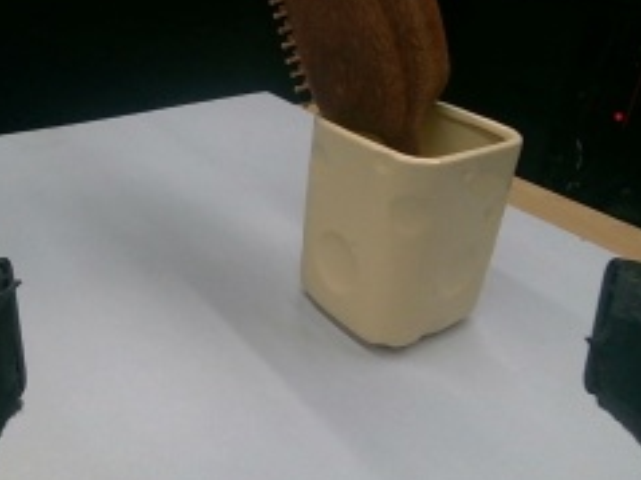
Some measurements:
Of pixel 282,105 and pixel 156,435, nearest the camera position is pixel 156,435.
In this image, the depth of pixel 266,425 is roughly 26 centimetres.
The estimated depth of pixel 521,416 from the camera is 28 centimetres.
Of pixel 277,234 and pixel 395,304, nearest the camera position is pixel 395,304.
The Euclidean distance from pixel 266,425 to pixel 505,181 measures 16 centimetres.
The Euclidean distance from pixel 521,416 to pixel 282,105 measures 46 centimetres.
Straight-line distance, pixel 156,435 to pixel 277,234: 19 centimetres.
From the lens, pixel 505,181 is about 29 centimetres away.
